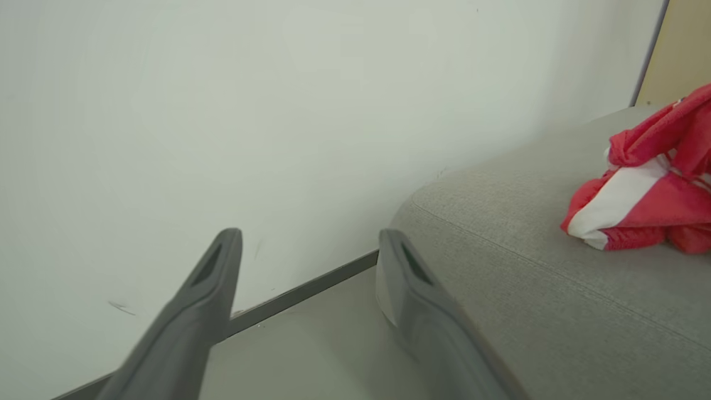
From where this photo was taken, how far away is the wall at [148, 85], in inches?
It's about 18.7 in away.

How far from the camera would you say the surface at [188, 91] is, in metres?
Its depth is about 0.514 m.

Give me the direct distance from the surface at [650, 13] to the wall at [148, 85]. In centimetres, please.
About 177.5 cm apart.

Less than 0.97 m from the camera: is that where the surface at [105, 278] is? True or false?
True

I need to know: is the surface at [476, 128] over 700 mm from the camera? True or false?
True

